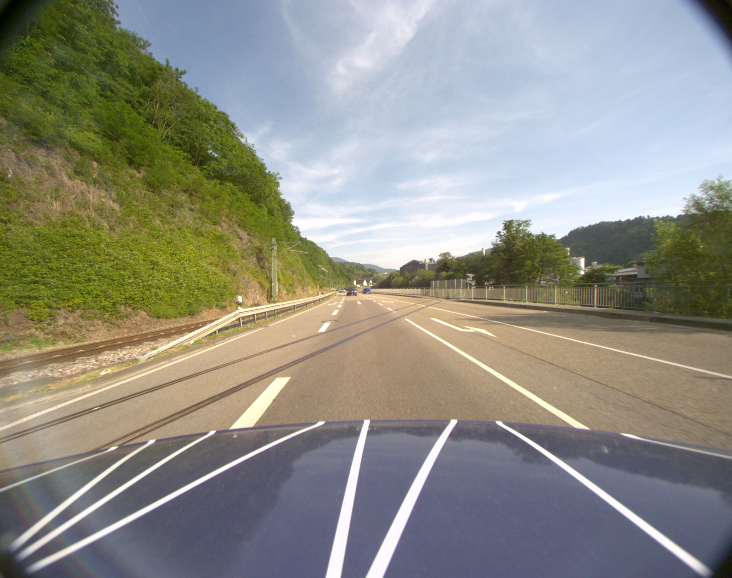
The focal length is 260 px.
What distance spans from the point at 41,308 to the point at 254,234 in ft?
83.6

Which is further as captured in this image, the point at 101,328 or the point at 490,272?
the point at 490,272

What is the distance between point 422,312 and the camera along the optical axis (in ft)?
49.9

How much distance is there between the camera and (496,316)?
11.8 metres

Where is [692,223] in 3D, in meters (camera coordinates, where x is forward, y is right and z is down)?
(8.47, 10.72, -2.25)

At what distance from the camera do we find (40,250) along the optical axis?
11572mm

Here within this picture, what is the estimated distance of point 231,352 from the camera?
727 centimetres

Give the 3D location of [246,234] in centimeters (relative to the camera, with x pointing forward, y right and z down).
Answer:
(3183, -1497, -710)

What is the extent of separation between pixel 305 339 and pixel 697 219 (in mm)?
13645

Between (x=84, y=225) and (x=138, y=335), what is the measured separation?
335 inches

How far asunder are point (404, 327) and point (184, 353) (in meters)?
7.24

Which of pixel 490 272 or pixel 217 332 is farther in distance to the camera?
pixel 490 272

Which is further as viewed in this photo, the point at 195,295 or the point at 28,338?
the point at 195,295

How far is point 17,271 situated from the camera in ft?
33.6

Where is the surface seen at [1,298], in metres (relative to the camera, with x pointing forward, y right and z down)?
(9.06, -12.90, 0.24)

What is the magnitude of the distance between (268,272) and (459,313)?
25964 millimetres

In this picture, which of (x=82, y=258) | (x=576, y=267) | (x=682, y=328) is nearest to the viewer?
(x=682, y=328)

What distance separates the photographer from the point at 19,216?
12135 mm

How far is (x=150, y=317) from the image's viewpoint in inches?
537

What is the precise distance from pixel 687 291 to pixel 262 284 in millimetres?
30847

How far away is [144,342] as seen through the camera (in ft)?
29.1

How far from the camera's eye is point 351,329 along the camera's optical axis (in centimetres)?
1048

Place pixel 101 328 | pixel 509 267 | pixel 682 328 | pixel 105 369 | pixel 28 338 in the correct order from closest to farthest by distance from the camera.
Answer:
1. pixel 105 369
2. pixel 682 328
3. pixel 28 338
4. pixel 101 328
5. pixel 509 267
